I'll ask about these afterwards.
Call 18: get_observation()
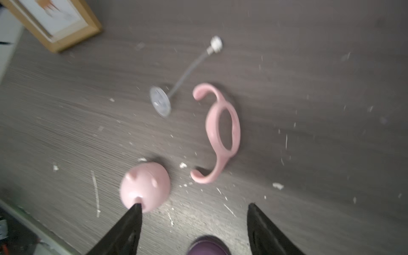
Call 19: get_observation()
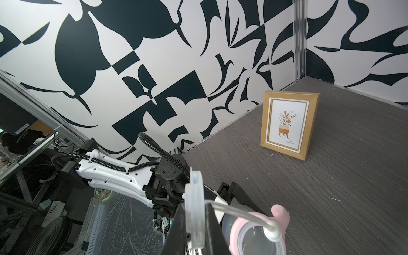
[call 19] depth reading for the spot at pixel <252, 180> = 19.3 in
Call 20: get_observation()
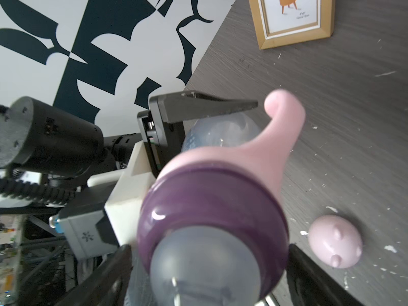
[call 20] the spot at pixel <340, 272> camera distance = 10.0 in
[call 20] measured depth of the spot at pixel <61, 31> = 16.4 in
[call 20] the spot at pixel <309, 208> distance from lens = 11.6 in
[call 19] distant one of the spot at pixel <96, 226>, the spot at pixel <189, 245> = the spot at pixel <96, 226>
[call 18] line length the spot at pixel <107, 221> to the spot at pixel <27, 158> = 10.7 in
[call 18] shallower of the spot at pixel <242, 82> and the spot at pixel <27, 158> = the spot at pixel <242, 82>
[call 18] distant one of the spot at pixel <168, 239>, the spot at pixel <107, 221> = the spot at pixel <107, 221>
